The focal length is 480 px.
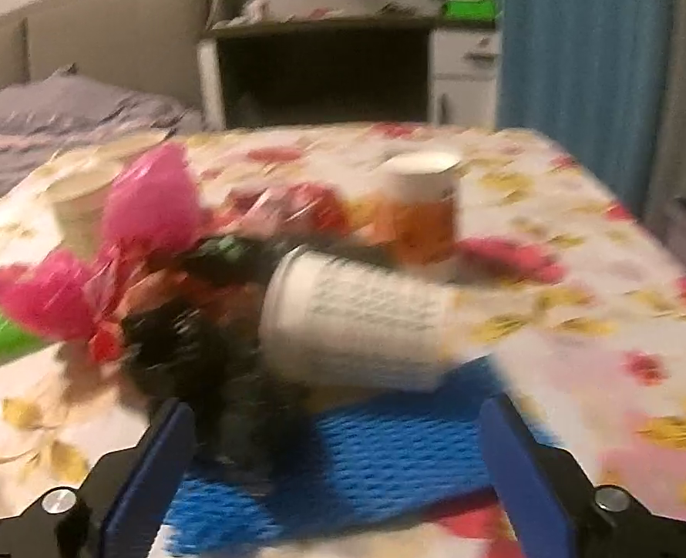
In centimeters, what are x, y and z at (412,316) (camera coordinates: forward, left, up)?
(19.8, -2.9, -1.6)

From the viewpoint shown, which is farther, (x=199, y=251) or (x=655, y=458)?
(x=199, y=251)

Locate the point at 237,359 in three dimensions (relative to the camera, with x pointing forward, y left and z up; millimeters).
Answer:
(185, 42, -32)

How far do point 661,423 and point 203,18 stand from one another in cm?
181.2

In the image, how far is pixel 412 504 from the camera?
16.8cm

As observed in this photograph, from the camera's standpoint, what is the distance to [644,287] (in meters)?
0.307

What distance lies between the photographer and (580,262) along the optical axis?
33.9 cm

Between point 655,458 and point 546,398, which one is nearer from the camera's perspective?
point 655,458

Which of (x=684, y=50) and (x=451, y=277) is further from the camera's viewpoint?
(x=684, y=50)

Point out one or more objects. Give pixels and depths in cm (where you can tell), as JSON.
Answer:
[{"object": "crumpled black plastic bag", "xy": [237, 392], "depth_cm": 17.5}, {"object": "flat blue foam net", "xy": [383, 462]}]

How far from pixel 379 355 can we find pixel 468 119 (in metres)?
1.367

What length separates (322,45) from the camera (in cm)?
153.0

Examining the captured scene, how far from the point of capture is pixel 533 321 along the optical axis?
0.281 m

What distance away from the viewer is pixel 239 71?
155.0 centimetres

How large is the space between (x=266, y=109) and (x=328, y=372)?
165.8 cm

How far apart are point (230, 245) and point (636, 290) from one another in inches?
11.09

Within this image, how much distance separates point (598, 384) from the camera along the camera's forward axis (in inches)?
9.11

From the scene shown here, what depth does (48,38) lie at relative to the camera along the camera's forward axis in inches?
60.93
